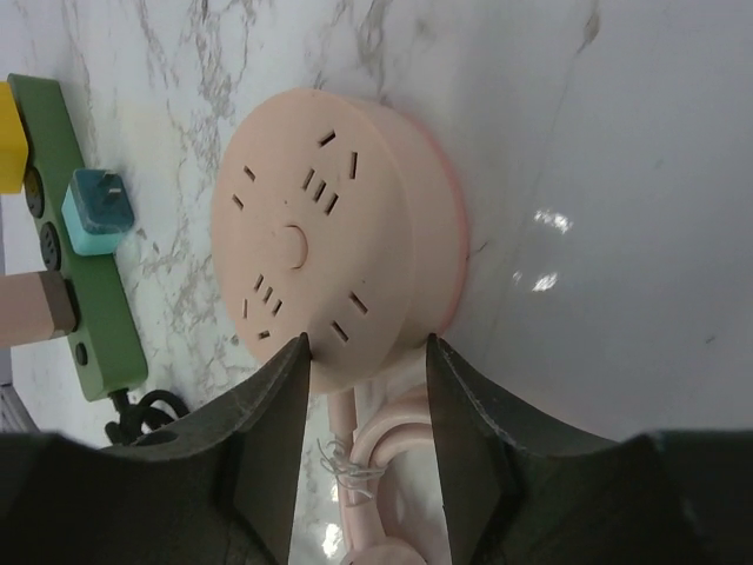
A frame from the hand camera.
<question>Would the cube seen at column 98, row 214 take up more of the picture if it were relocated to the pink round power strip's position?</question>
<answer>yes</answer>
<question>Would it be incorrect to say the cube seen at column 98, row 214 sits farther from the lens than the pink round power strip?</question>
<answer>no</answer>
<question>If I tell someone standing where the camera is to look right of the pink round power strip to find the cube seen at column 98, row 214, is that correct advice?</question>
<answer>no</answer>
<question>To guide a person at the camera from the cube seen at column 98, row 214 to the pink round power strip, do I say go left or right?</question>
<answer>right</answer>
